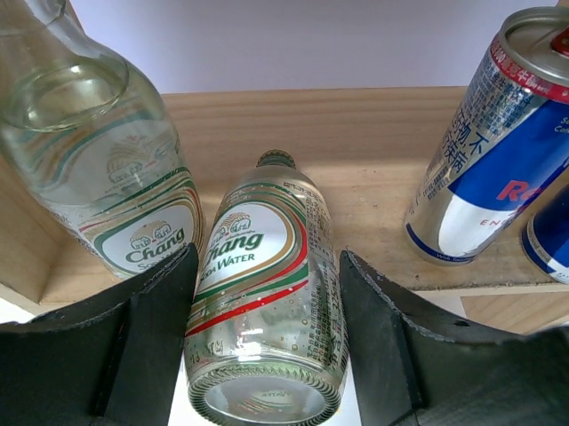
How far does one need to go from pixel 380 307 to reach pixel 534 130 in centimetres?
9.9

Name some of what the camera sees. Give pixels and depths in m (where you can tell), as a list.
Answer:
- shelf [373, 169]: 0.265 m
- Chang soda water bottle [260, 342]

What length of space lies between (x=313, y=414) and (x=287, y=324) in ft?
0.115

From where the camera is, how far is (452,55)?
33.7 cm

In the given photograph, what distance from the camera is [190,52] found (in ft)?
1.071

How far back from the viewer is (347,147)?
27.8cm

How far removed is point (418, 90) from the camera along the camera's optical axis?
0.330m

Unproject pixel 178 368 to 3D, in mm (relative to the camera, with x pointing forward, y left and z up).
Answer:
(94, 29, -42)

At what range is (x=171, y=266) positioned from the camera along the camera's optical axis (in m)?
0.112

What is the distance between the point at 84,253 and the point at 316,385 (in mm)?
191

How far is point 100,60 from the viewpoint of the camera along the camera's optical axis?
12.6cm

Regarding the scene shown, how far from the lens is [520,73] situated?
0.398ft

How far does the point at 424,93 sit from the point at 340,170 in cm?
13.6

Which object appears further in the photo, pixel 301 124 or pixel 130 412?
pixel 301 124

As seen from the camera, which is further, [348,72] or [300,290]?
[348,72]

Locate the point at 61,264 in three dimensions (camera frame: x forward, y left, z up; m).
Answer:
(0.224, 0.144, -0.032)

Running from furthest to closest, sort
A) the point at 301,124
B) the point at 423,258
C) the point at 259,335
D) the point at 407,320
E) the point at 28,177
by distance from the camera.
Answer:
the point at 301,124, the point at 423,258, the point at 28,177, the point at 259,335, the point at 407,320

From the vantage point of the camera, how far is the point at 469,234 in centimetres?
18.8
